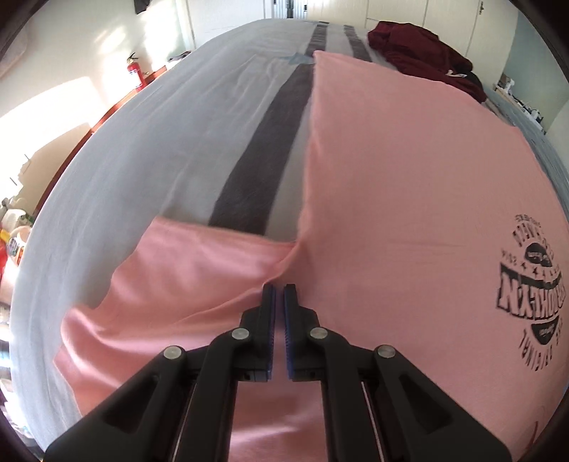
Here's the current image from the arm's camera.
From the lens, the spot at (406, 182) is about 143mm away.
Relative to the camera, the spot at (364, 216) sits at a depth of 130mm.
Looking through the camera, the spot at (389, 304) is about 103mm away.
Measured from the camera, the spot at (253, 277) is 119mm away.
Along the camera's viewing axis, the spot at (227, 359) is 63mm out.
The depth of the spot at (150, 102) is 232mm.
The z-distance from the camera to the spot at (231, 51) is 326mm.
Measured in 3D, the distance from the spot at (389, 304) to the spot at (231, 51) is 491mm.
